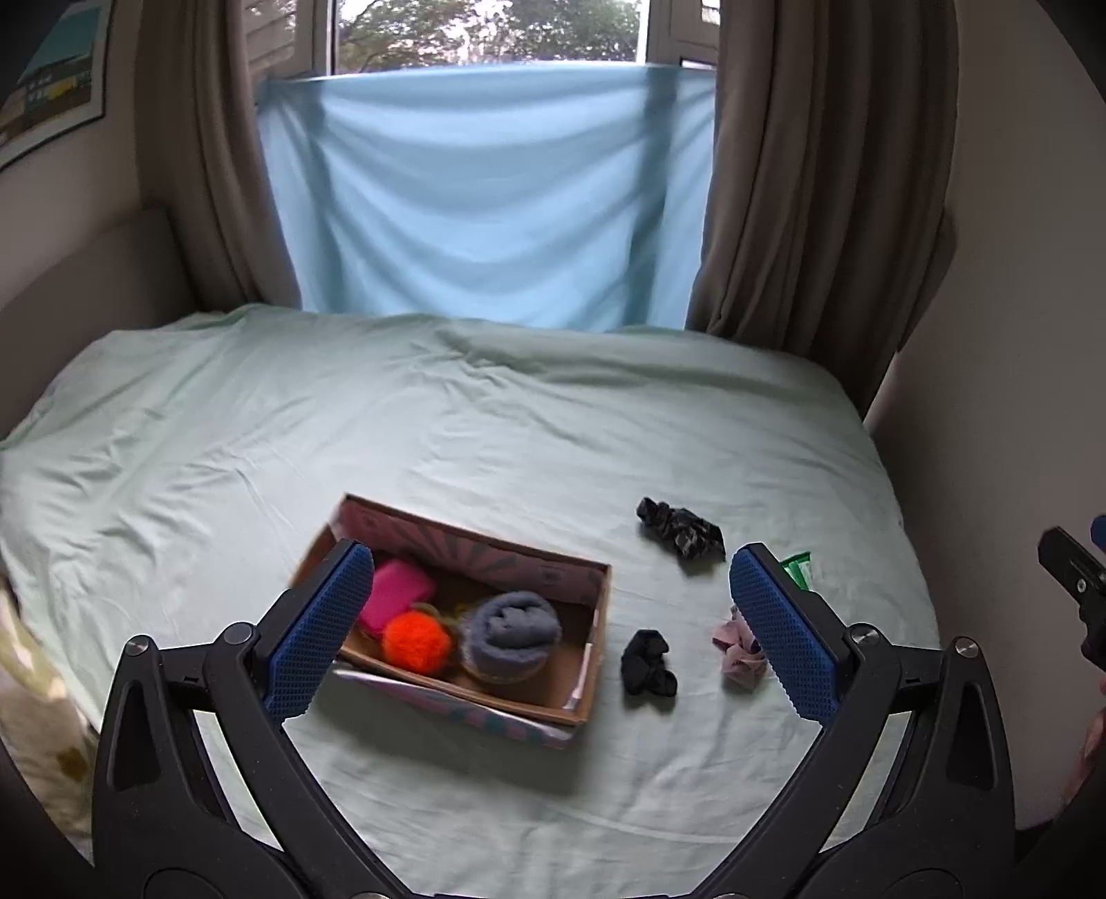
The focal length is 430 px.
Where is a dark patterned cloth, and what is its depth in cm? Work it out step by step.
Position in the image: (681, 529)
Edges: (670, 551), (692, 511)
Apparent size = sqrt((692 - 670)^2 + (551 - 511)^2) = 46 px
Physical size ≈ 6.3 cm
Distance from the camera = focal length * physical size / apparent size = 430 * 6.3 / 46 = 58.9 cm
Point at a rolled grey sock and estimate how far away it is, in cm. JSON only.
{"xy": [511, 630], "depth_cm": 38.2}
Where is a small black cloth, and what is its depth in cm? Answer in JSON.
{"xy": [646, 664], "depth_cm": 41.3}
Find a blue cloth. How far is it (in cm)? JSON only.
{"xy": [483, 193], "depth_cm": 87.1}
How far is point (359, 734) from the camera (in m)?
0.349
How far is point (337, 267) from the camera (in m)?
1.011
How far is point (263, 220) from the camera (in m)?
0.876
